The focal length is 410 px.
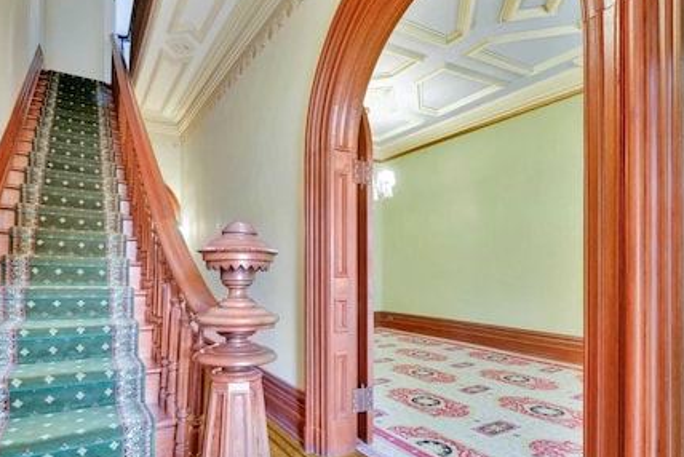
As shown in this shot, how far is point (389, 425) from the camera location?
2.71m

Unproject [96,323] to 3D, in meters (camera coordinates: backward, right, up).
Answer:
(-1.98, -1.26, -0.49)

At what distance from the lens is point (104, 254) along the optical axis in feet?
8.39

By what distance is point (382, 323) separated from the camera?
685cm

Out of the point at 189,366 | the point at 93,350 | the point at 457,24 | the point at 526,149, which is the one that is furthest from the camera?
the point at 526,149

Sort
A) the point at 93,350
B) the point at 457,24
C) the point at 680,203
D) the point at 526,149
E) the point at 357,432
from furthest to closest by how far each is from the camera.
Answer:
the point at 526,149 > the point at 457,24 > the point at 357,432 > the point at 93,350 > the point at 680,203

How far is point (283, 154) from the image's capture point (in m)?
3.01

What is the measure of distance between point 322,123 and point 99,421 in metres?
1.90

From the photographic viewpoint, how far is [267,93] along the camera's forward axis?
3357 mm

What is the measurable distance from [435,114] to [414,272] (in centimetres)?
231

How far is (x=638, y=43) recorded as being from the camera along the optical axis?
1167 millimetres

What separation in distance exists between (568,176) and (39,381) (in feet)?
16.1

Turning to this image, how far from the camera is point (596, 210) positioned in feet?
4.07

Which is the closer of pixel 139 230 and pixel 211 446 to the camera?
pixel 211 446

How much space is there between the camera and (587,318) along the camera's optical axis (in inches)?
48.9

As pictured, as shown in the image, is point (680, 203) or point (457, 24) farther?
point (457, 24)

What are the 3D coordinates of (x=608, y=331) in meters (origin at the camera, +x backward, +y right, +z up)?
(-1.15, 0.72, -0.29)

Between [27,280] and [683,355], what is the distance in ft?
9.38

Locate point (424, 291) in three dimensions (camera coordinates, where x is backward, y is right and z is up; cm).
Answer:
(-619, 121, -97)

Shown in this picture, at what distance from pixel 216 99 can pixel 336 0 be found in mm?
2416

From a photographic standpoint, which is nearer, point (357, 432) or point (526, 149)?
point (357, 432)

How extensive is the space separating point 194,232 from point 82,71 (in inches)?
131

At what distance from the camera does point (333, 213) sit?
2.45 m
